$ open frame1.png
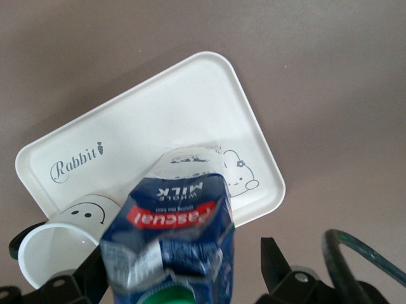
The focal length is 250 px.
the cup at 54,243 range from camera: 28.3 cm.
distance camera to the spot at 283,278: 11.1 cm.
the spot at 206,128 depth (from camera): 30.5 cm.
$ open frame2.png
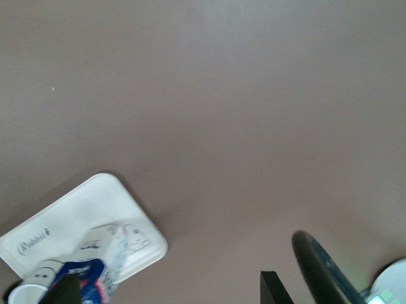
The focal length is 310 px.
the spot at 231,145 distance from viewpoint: 57.5 cm.
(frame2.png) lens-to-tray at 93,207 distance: 58.9 cm.
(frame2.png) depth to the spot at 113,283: 50.8 cm.
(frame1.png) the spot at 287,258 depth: 35.3 cm.
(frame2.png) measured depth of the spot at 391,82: 55.9 cm.
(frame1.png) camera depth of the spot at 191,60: 28.6 cm.
